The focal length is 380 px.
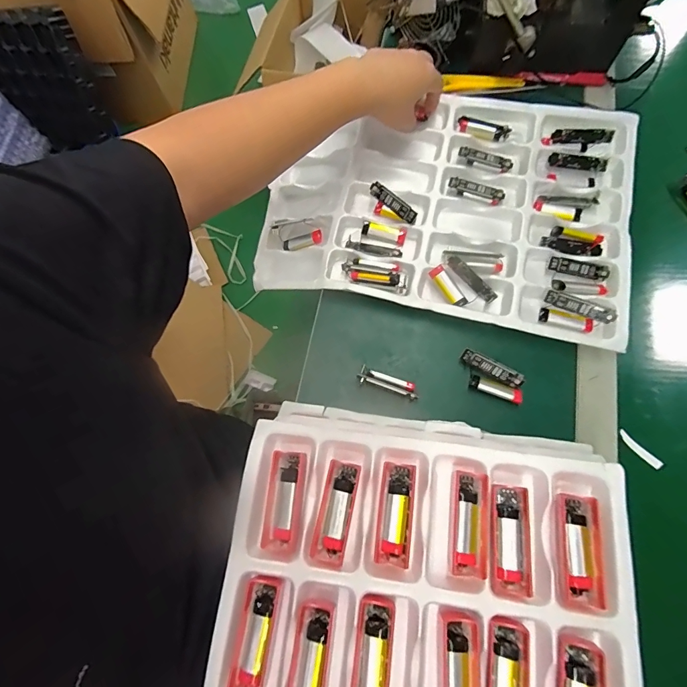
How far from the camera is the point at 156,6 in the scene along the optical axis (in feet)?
4.167

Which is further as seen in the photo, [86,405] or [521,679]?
[86,405]

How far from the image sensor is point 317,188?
1.701 ft

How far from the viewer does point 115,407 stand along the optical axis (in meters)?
0.399

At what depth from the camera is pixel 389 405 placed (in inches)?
16.72

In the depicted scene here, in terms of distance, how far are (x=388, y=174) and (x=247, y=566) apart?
47.4 cm

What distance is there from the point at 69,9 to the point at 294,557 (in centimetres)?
170.2

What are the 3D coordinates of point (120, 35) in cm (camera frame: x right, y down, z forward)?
(-73.3, -101.2, 125.9)

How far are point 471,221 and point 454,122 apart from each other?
146mm

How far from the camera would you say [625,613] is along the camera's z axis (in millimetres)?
288

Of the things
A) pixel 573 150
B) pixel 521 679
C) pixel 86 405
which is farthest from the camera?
pixel 573 150

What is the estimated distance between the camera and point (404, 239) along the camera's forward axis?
482mm

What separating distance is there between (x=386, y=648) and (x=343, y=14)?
1548 mm

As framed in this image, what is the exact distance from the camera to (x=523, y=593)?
0.295 m

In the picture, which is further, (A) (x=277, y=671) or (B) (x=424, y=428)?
(B) (x=424, y=428)

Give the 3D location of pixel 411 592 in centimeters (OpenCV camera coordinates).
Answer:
(5.4, 19.6, 30.2)

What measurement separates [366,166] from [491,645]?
0.518m

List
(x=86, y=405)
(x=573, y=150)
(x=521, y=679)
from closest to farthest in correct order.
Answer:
1. (x=521, y=679)
2. (x=86, y=405)
3. (x=573, y=150)

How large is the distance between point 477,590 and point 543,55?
2.127ft

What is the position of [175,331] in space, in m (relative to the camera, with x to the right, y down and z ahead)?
(-0.554, -0.041, 1.267)

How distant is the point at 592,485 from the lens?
331 millimetres

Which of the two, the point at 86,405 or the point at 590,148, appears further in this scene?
the point at 590,148

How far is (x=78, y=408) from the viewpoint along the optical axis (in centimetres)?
38.1
